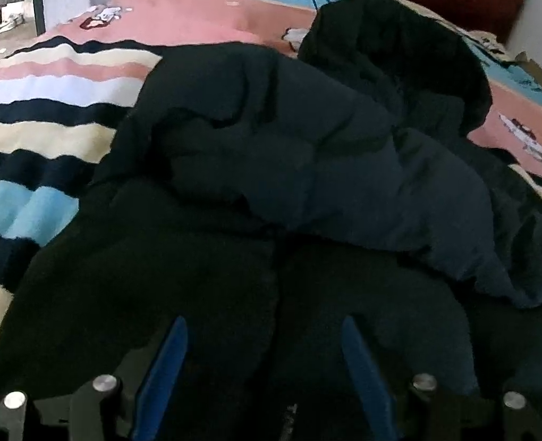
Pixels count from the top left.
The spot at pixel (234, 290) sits 15.7 centimetres from the camera.
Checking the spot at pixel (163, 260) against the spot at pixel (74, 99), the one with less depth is the spot at pixel (163, 260).
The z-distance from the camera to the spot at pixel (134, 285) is 14.7 centimetres.
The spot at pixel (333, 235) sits 19.2 centimetres from the camera.
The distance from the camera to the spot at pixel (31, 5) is 148.2 centimetres.
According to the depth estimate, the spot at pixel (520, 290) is 20.3 centimetres from the camera.
